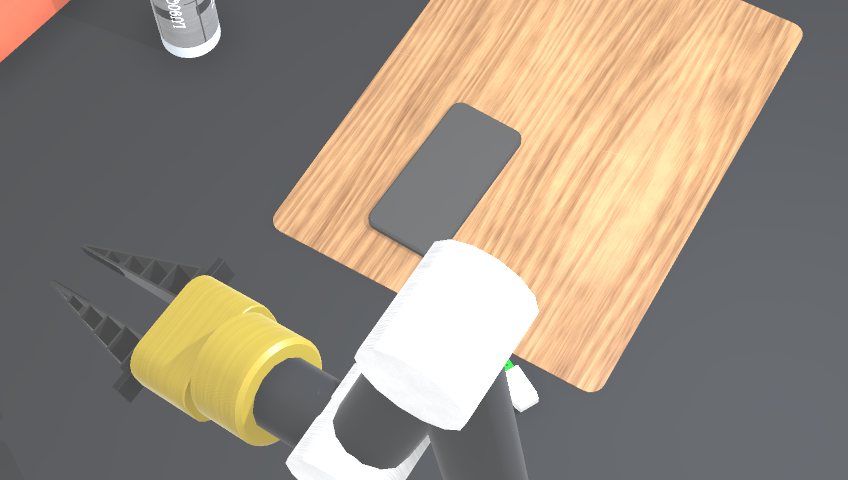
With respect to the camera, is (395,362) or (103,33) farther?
(103,33)

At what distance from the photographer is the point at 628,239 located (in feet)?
3.878

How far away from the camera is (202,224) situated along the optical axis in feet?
3.922

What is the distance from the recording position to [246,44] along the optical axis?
1282mm

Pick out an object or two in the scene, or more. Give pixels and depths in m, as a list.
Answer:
- plug (520, 388): 1.112 m

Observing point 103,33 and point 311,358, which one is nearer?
point 311,358

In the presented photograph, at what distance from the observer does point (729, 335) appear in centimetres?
114.1

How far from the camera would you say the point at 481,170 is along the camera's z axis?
3.956ft

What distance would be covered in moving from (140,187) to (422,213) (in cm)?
24.0

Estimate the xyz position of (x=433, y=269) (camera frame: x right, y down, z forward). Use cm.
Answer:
(0.5, 1.4, 70.4)

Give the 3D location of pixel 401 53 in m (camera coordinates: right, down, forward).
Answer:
(-0.020, -0.165, 1.274)

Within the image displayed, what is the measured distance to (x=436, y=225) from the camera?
3.876 feet

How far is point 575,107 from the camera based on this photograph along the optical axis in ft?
4.082

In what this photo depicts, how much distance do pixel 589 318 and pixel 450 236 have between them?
13.1 cm

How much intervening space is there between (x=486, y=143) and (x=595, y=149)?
93 millimetres

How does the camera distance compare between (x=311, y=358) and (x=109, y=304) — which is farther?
(x=109, y=304)

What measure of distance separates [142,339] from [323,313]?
25.6 centimetres

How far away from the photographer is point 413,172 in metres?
1.206
